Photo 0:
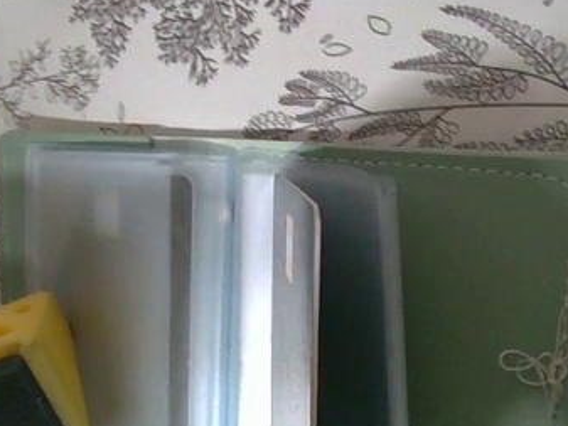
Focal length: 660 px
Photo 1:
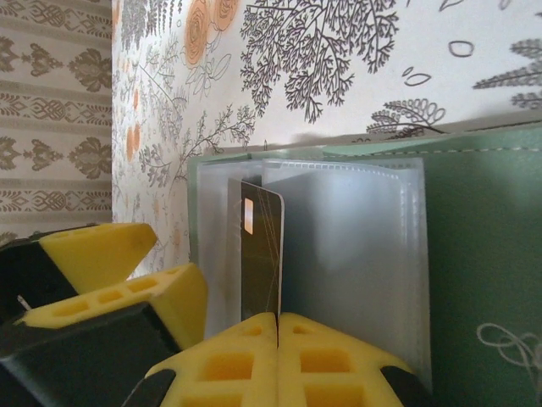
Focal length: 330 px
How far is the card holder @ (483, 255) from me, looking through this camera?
Depth: 63 millimeters.
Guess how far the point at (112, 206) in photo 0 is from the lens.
The point at (112, 206) in photo 0 sits about 166 millimeters away.
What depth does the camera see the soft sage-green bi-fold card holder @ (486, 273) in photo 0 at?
113 millimeters, roughly.
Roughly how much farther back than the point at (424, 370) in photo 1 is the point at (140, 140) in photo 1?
My estimate is 254 millimeters.
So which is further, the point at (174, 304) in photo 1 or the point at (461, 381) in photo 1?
The point at (174, 304) in photo 1.
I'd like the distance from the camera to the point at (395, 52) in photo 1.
79 millimeters, roughly.
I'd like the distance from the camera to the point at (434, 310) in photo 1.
Looks like 71 millimeters.
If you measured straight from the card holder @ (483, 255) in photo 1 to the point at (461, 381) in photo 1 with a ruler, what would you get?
Roughly 26 millimeters.
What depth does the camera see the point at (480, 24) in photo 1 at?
Estimated at 63 millimeters.
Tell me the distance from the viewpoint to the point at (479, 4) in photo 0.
I'd say 116 millimeters.
